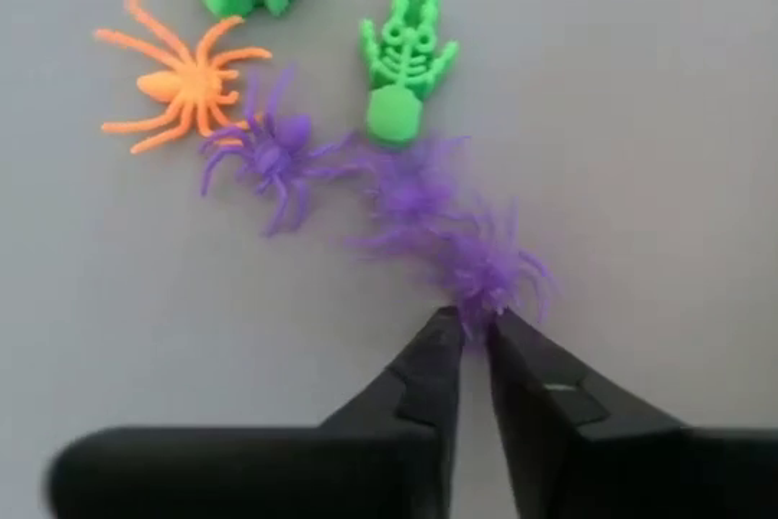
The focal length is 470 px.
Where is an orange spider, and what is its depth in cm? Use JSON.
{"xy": [185, 85], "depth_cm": 8.4}
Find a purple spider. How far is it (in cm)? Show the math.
Location: (479, 261)
Edge pixels: (449, 295), (530, 254)
Size in pixels = sqrt((530 - 449)**2 + (295 - 254)**2) = 91 px
Real size ~ 1.8 cm
Depth = focal length * real size / size in pixels = 470 * 1.8 / 91 = 9.3 cm
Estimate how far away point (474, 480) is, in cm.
9.6
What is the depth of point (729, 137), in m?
0.10
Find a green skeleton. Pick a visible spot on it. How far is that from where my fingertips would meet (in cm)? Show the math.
Where the fingertips would meet: at (472, 335), depth ~ 10.9 cm
Green skeleton: at (408, 69), depth ~ 8.7 cm
Forward = object depth - fingertip depth = 8.7 - 10.9 = -2.2 cm
Right of the fingertips ~ -1.4 cm
Down from the fingertips ~ -5.3 cm
Distance = sqrt(forward**2 + right**2 + down**2) = sqrt((-2.2)**2 + (-1.4)**2 + (-5.3)**2) = 5.9 cm
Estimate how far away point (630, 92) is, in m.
0.10
